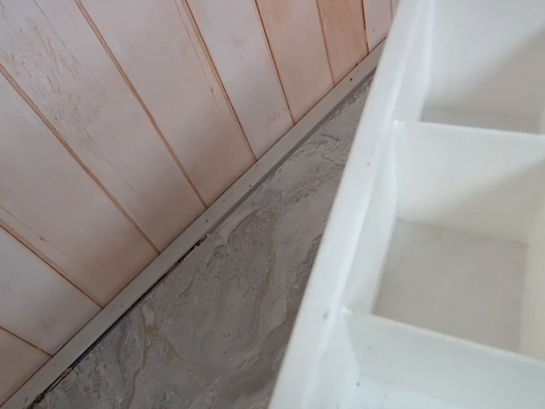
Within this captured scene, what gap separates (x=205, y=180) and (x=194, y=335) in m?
0.150

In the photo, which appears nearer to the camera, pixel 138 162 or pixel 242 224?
pixel 138 162

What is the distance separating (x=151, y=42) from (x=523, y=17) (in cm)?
28.3

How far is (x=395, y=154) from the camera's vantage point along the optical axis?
15.2cm

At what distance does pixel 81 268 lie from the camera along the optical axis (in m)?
0.420

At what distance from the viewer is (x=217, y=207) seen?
0.489 metres

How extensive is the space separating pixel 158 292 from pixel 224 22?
24.1 cm

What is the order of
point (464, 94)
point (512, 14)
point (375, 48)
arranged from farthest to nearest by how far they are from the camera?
point (375, 48) → point (464, 94) → point (512, 14)

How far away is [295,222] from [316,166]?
0.212 ft

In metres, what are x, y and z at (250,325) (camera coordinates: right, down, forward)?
(-0.019, 0.100, 0.392)

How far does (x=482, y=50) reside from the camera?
175 mm

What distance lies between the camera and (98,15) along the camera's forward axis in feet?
1.083

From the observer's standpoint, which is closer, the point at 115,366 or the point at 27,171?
the point at 27,171

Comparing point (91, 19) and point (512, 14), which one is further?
point (91, 19)

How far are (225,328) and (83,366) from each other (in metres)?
0.137

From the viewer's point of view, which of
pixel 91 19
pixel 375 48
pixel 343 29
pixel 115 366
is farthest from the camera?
pixel 375 48

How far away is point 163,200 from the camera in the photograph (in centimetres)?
44.7

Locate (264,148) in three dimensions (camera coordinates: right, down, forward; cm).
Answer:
(-0.9, -5.8, 50.6)

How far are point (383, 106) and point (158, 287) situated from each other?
1.139 ft

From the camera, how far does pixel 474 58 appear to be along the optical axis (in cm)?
17.9

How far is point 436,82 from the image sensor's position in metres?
0.191

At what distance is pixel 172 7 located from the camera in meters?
0.363

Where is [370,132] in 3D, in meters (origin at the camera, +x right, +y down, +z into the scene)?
(0.029, -0.020, 0.132)
